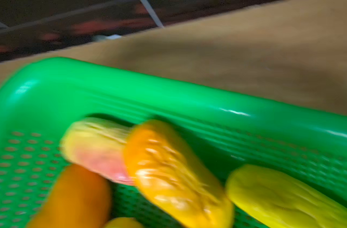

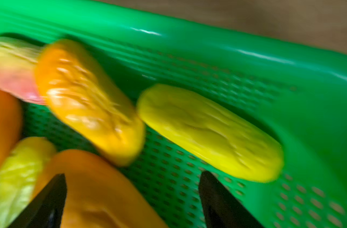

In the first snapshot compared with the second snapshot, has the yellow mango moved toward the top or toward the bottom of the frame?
toward the bottom
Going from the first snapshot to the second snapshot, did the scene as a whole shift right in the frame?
no
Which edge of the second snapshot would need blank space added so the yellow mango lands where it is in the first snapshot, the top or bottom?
top
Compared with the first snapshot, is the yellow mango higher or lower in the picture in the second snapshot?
higher
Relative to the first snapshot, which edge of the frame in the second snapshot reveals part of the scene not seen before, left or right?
right
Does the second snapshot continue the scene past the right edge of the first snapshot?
yes
